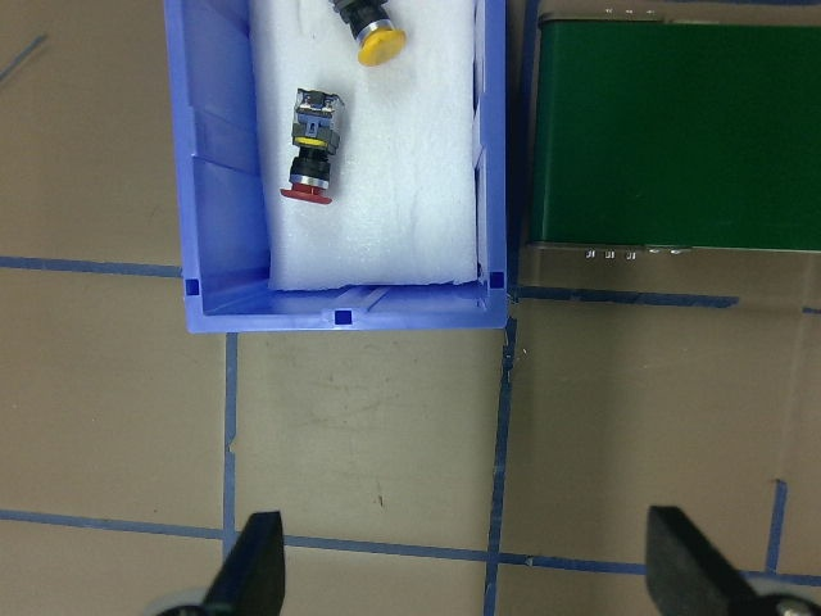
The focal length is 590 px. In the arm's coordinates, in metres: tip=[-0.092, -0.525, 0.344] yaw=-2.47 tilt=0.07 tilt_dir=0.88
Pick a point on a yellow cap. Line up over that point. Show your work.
Yellow cap: pixel (382, 44)
Spot straight below the gripper: (455, 329)
Gap right in the image ≈ -0.053 m
Gap up in the image ≈ 0.217 m
Image right, in the arm's axes = (cos(yaw), sin(yaw)) = (cos(-2.47), sin(-2.47)) = (-0.783, -0.622)
Image up, in the arm's axes = (-sin(yaw), cos(yaw)) = (0.622, -0.783)
Move = gap right × image right + gap up × image up = -0.053 × (-0.783, -0.622) + 0.217 × (0.622, -0.783) = (0.176, -0.137) m
Goal = tip + move = (-0.092, -0.525) + (0.176, -0.137) = (0.084, -0.662) m
Distance to move = √(0.176² + (-0.137)²) = 0.223 m
Lined up before moving (within 0.02 m)? 0.223 ≥ 0.02, so no
